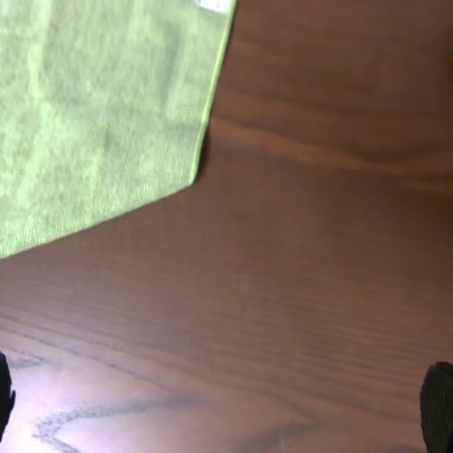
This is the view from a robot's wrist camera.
### What distance along the pointing axis separates the jaws from the cloth @ (13, 114)?
A: 12.1 cm
B: 26.2 cm
B

### Which way should you move, and how far in each direction, so you point directly at the cloth @ (13, 114)?
A: right by 15.5 cm, up by 2.0 cm
B: left by 15.5 cm, up by 2.0 cm
C: left by 15.5 cm, down by 2.0 cm
D: right by 15.5 cm, down by 2.0 cm
B

